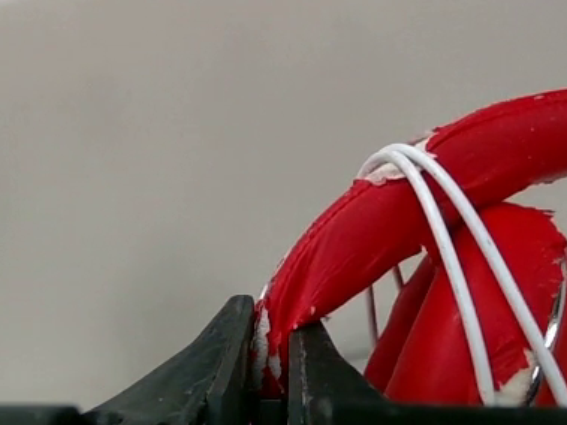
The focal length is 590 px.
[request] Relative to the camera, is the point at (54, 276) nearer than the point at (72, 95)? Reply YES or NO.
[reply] NO
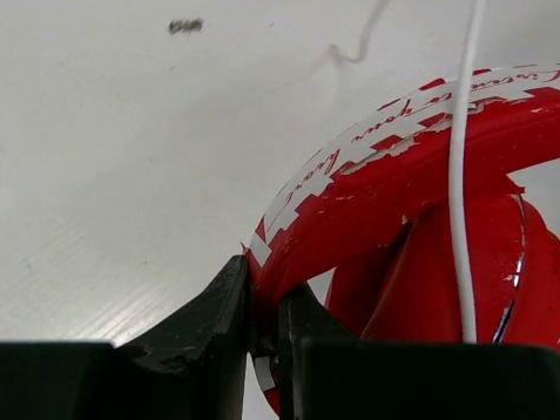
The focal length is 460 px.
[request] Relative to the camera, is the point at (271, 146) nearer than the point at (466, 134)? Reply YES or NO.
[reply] NO
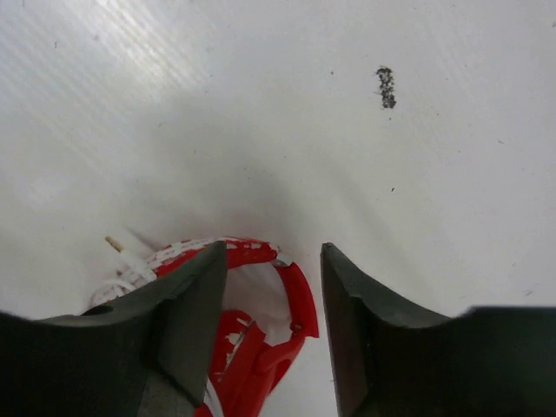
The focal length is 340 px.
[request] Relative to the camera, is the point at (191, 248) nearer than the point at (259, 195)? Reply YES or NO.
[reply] YES
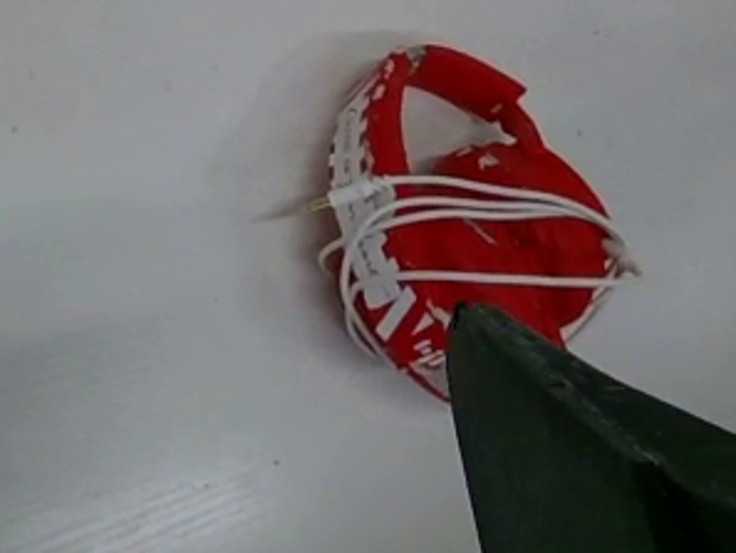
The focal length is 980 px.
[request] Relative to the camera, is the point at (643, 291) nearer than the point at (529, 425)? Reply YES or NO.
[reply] NO
